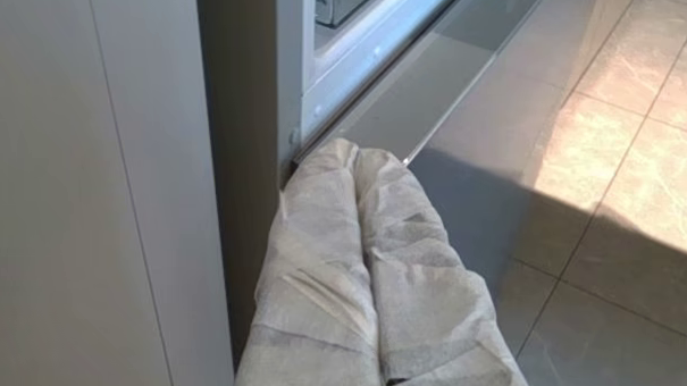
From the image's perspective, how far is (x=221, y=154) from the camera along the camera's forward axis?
16.75 inches

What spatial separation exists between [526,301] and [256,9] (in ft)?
3.517

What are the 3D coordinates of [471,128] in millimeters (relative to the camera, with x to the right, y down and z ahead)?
(97, -49, 574)

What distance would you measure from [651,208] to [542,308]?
0.363 m

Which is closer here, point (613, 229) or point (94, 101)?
point (94, 101)

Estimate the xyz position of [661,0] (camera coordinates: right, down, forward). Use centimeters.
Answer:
(83.6, -50.8, 202.3)

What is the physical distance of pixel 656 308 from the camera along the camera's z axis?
133.9cm

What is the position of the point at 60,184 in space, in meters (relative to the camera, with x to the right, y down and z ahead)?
(-0.128, -0.004, 0.326)

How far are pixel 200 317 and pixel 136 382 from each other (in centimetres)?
6.0

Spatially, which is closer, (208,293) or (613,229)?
(208,293)

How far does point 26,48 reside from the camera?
0.926 ft

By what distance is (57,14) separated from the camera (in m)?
0.287

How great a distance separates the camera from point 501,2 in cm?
60.7

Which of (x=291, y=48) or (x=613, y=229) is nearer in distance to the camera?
(x=291, y=48)

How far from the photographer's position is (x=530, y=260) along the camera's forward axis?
1391 millimetres

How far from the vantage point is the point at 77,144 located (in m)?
0.326

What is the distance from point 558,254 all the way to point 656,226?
0.224m

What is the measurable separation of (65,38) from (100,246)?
0.116 m

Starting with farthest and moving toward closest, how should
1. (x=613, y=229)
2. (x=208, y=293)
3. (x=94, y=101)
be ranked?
(x=613, y=229)
(x=208, y=293)
(x=94, y=101)

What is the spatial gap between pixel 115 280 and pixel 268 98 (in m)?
0.128

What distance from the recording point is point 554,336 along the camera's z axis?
1281 mm

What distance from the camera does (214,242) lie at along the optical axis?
46.4 centimetres

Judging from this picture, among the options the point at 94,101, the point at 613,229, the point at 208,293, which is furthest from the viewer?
the point at 613,229
